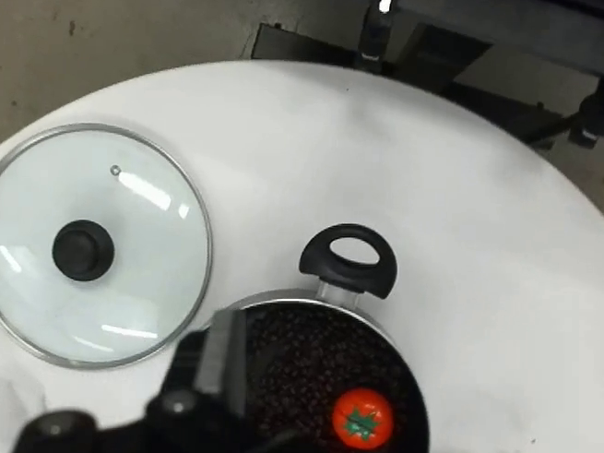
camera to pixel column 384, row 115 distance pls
67.3 centimetres

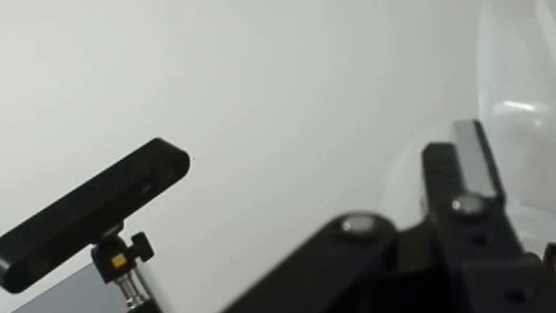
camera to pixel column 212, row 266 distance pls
165.0 centimetres

